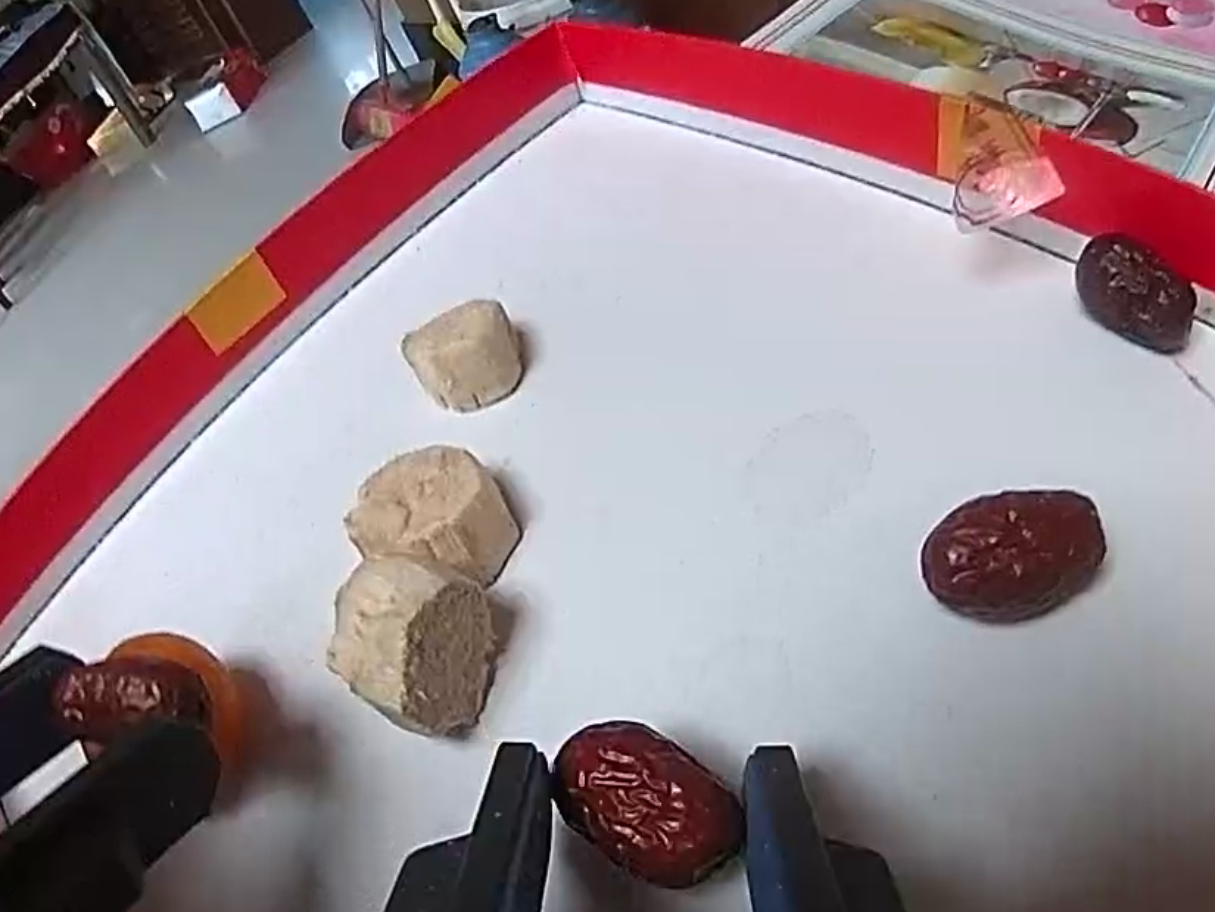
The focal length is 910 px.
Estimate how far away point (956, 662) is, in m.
0.135
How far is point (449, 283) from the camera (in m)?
0.220
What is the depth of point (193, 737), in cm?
11.7
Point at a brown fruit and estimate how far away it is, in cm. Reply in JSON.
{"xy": [1134, 293], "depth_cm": 15.0}
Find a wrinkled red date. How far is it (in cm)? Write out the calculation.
Location: (635, 791)
Edge pixels: (567, 741), (722, 863)
Size in the image = sqrt((722 - 567)^2 + (863 - 741)^2) = 197 px
Actual size: about 2.7 cm
Depth = focal length * actual size / size in the image = 910 * 2.7 / 197 = 12.5 cm
